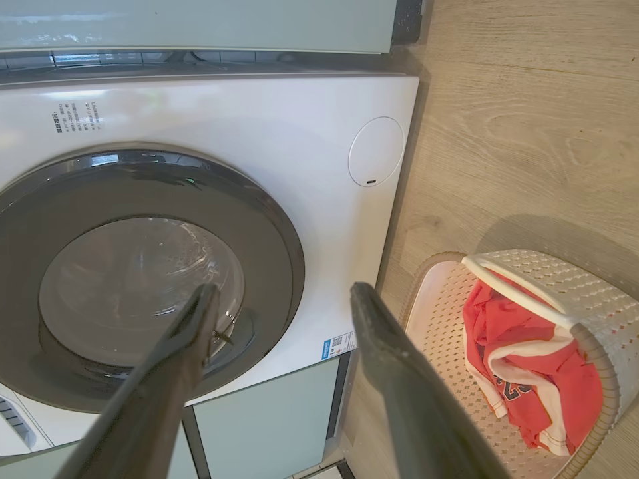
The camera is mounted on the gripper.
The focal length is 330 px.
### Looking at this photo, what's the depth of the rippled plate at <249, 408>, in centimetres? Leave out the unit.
rippled plate not found

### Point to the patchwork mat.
not in view

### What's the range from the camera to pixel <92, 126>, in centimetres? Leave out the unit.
35.7

